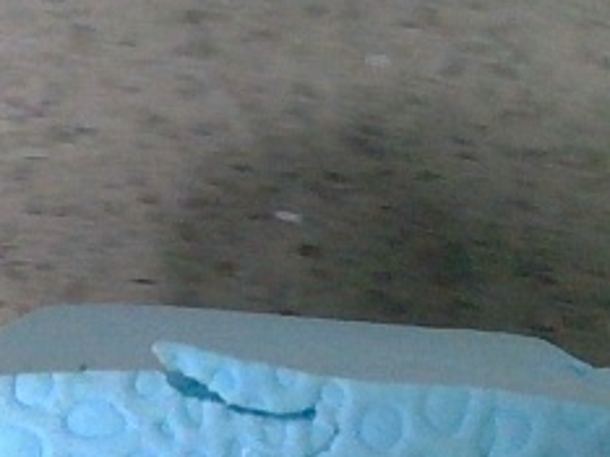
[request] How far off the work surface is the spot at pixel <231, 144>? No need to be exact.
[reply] ~0 centimeters
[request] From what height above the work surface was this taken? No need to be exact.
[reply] ~16 centimeters
